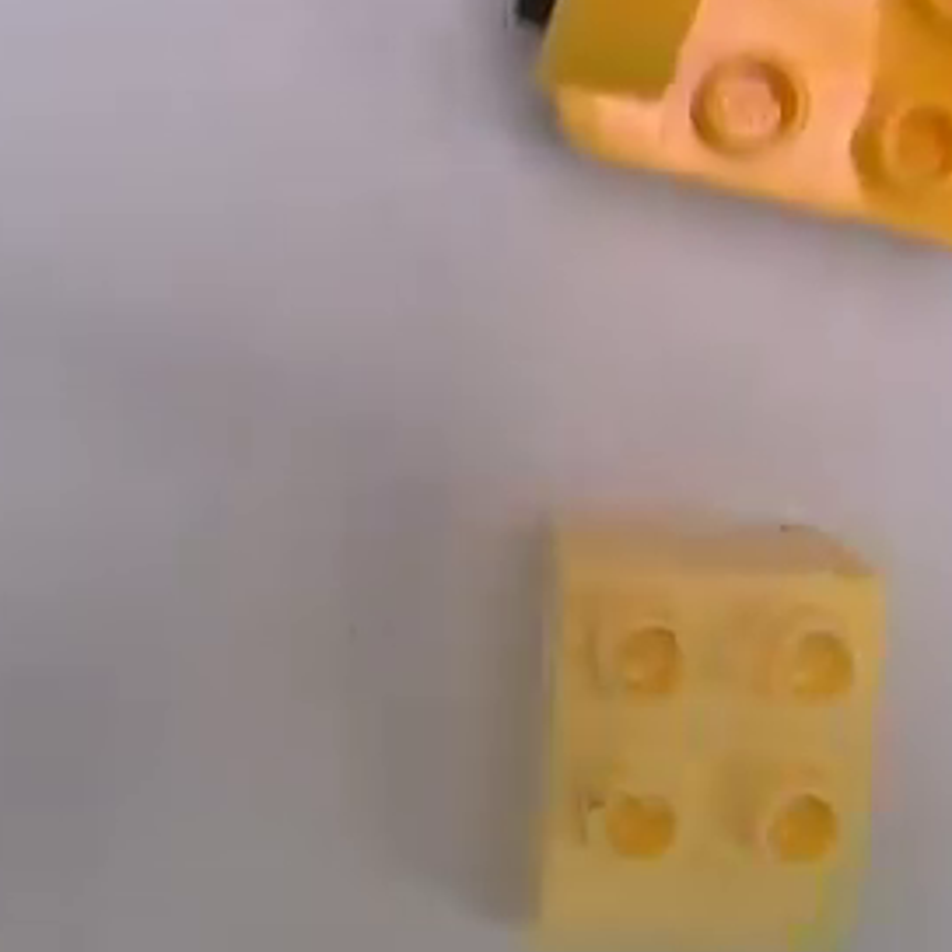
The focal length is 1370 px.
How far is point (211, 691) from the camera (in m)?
0.146
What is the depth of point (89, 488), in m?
0.142
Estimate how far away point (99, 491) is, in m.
0.142
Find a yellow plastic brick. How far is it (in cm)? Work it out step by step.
Position in the image: (715, 652)
Opposite edges: (549, 732), (870, 747)
Size in pixels = sqrt((870 - 549)^2 + (747 - 732)^2) = 321 px
True size ≈ 3.2 cm
Depth = focal length * true size / size in pixels = 1370 * 3.2 / 321 = 13.7 cm
